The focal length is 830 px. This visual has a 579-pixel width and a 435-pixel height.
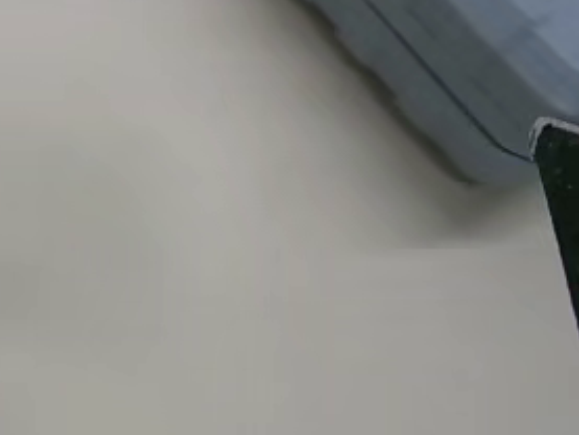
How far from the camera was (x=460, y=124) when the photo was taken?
0.708ft

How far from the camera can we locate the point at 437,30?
211 millimetres

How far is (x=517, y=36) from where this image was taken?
201mm

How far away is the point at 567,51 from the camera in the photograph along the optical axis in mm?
200

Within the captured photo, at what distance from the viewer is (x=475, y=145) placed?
215 millimetres

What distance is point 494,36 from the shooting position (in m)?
0.202
